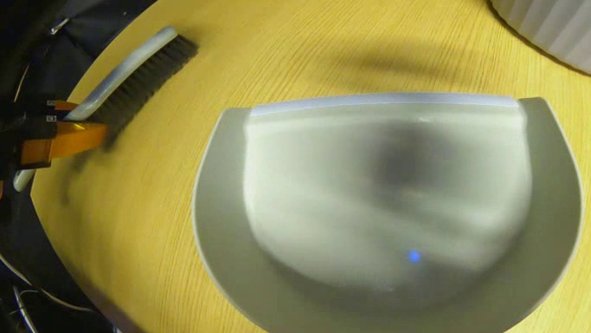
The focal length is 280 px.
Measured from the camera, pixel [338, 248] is 0.152 m away.
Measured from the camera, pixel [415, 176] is 0.152 m away.
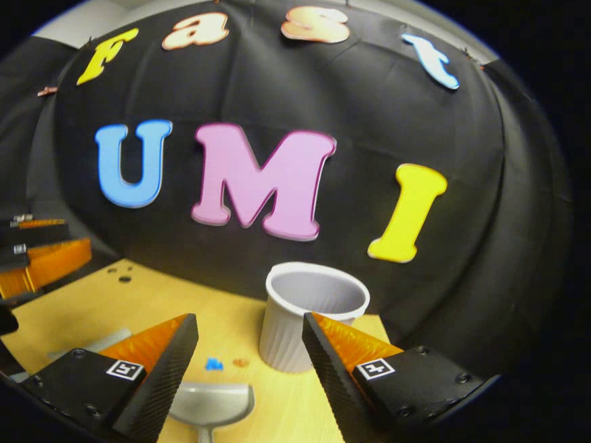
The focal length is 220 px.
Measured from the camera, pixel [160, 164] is 0.475 m away.
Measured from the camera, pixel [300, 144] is 0.450 m away.
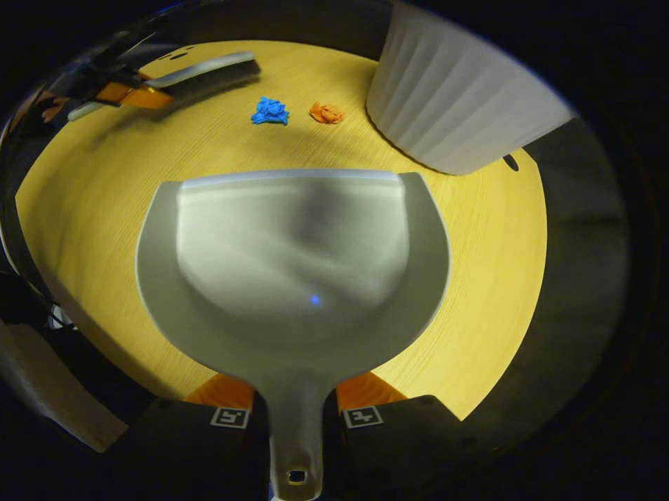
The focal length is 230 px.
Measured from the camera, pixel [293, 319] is 0.144 m away.
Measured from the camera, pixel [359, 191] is 0.166 m away.
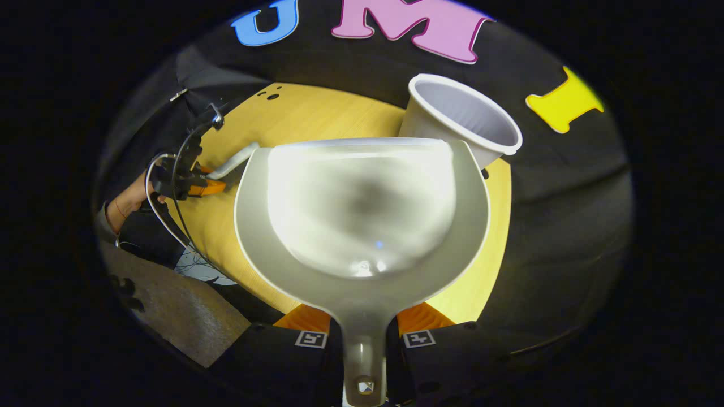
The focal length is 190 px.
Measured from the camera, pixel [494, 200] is 0.441 m away.
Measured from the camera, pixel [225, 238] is 0.350 m away.
